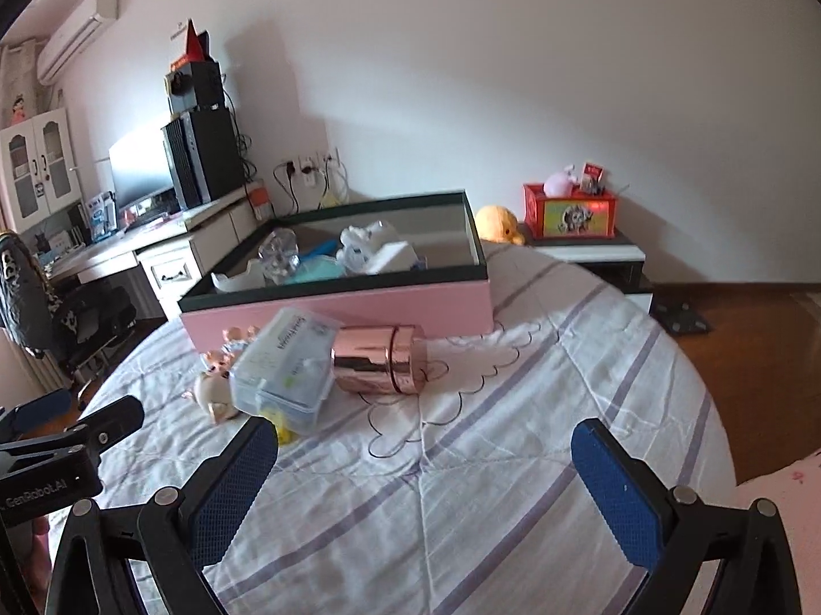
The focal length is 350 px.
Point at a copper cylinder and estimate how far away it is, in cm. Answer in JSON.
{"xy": [382, 360], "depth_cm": 20.8}
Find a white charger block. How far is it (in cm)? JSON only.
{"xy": [395, 257], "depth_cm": 32.1}
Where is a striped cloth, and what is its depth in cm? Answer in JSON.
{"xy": [433, 532], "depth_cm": 14.4}
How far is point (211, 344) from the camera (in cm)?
28.9
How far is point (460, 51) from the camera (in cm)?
102.0
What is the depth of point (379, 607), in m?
0.114
